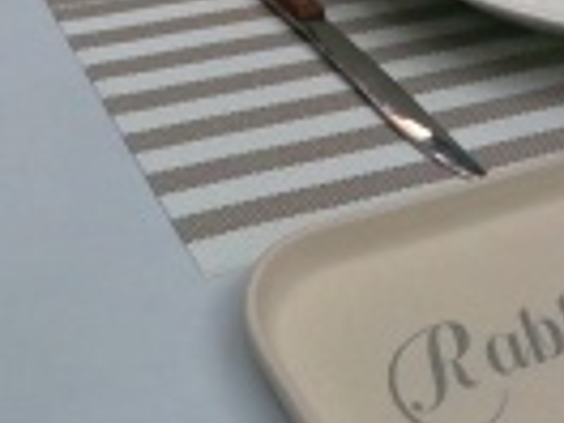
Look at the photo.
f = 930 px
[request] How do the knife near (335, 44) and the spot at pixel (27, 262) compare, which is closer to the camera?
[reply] spot at pixel (27, 262)
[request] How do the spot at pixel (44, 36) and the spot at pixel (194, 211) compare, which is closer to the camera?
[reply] spot at pixel (194, 211)
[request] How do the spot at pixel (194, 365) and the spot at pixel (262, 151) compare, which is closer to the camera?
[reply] spot at pixel (194, 365)
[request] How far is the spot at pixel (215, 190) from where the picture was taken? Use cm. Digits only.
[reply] 29.8
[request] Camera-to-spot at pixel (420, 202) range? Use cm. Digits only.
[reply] 28.5
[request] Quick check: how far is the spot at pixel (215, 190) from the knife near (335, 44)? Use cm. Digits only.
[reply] 9.7
